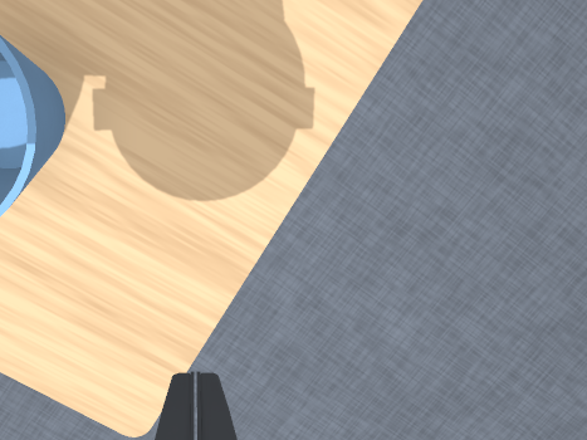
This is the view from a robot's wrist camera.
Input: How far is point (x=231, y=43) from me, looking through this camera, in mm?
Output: Somewhere near 291 mm.
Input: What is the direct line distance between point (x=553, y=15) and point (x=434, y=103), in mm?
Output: Around 76 mm, point to point.
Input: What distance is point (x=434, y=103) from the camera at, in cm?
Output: It's 32.0 cm away.
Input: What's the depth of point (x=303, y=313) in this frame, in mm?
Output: About 332 mm from the camera.
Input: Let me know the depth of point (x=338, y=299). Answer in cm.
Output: Looks like 33.4 cm.
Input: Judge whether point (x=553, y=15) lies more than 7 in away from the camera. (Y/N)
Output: Y
